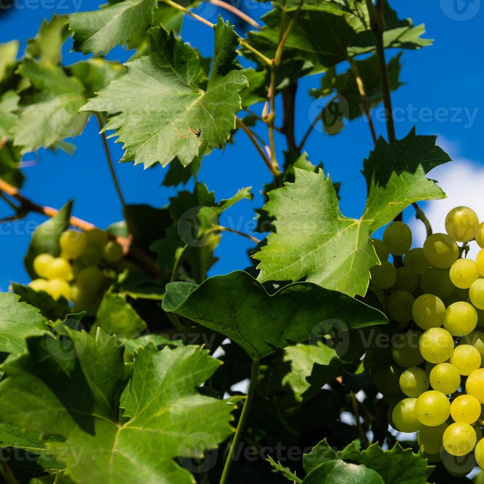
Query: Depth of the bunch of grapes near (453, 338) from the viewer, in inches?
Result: 21.5 inches.
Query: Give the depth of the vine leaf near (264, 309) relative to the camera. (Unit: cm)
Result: 49.7 centimetres.
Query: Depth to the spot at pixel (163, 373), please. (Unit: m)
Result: 0.478 metres.
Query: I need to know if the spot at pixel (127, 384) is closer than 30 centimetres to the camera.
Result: Nope.
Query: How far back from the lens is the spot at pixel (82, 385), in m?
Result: 0.460 metres.
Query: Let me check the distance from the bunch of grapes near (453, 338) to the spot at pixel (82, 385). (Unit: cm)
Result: 21.5 centimetres.
